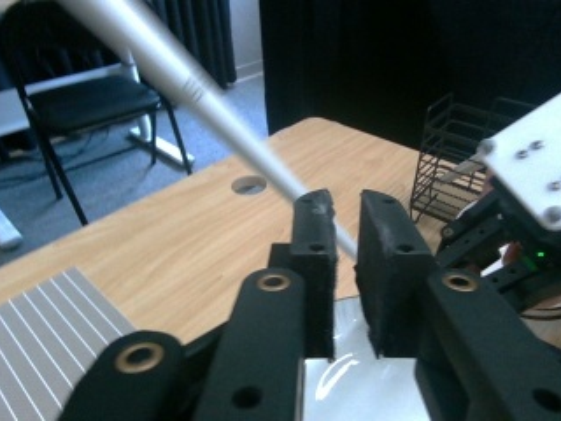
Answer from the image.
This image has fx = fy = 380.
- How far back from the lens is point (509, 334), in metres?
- 0.055 metres
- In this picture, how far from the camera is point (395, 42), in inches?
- 53.8 inches
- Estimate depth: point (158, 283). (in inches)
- 15.9 inches
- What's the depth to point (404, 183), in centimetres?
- 53.7 centimetres
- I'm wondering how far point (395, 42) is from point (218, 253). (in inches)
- 49.0 inches
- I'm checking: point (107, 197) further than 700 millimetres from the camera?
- Yes
